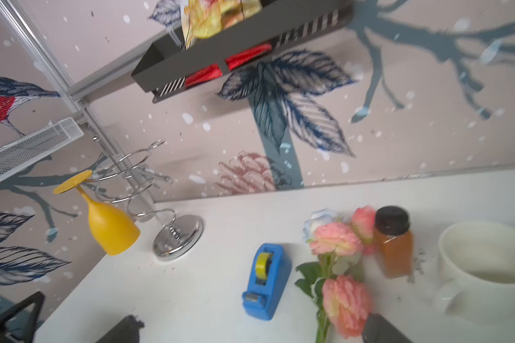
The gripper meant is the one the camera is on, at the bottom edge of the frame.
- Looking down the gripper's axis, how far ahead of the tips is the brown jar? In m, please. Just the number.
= 0.194
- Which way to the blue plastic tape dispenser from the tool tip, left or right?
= right
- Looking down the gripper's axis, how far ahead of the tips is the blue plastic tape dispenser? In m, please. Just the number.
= 0.249
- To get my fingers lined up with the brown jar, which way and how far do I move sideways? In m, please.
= right: 0.186
